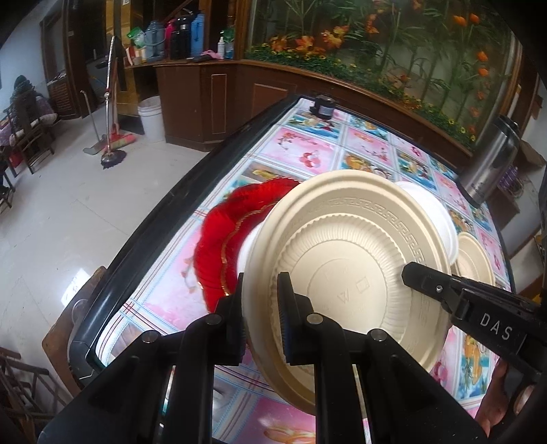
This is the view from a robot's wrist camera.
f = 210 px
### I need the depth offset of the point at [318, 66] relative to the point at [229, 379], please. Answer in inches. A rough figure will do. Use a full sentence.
Measured from the camera, the point at [318, 66] sits behind the point at [229, 379] by 32 inches.

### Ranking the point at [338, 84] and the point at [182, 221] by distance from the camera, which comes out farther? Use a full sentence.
Of the point at [338, 84] and the point at [182, 221], the one with the larger depth is the point at [338, 84].

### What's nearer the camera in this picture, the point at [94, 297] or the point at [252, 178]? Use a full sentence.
Out of the point at [94, 297] and the point at [252, 178], closest to the camera is the point at [94, 297].

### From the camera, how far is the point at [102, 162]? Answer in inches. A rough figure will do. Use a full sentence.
The z-distance from the camera to the point at [102, 162] is 53 inches.

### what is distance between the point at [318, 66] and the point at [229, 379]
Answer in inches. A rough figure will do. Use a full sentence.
Measured point to point, the point at [318, 66] and the point at [229, 379] are 55 inches apart.

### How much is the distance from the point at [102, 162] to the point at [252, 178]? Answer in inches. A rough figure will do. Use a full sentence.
Between the point at [102, 162] and the point at [252, 178], the distance is 69 inches.

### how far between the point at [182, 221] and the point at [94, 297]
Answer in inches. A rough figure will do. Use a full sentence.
Going straight from the point at [182, 221] to the point at [94, 297] covers 6 inches.

